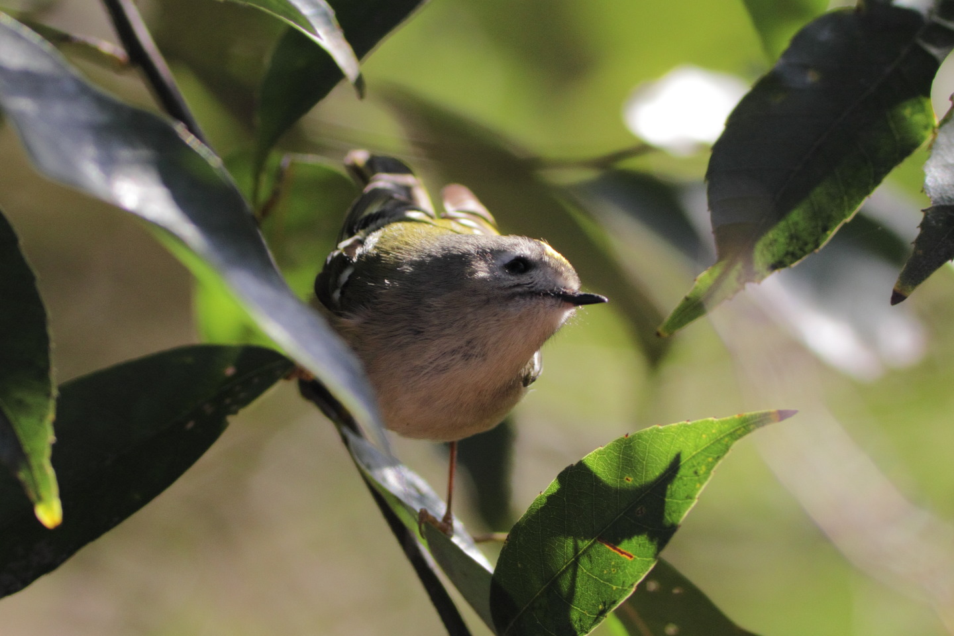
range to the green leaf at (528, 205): 11 inches
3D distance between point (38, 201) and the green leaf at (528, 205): 7 inches
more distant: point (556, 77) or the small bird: Point (556, 77)
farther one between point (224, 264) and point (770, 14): Point (770, 14)
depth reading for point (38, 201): 15 inches
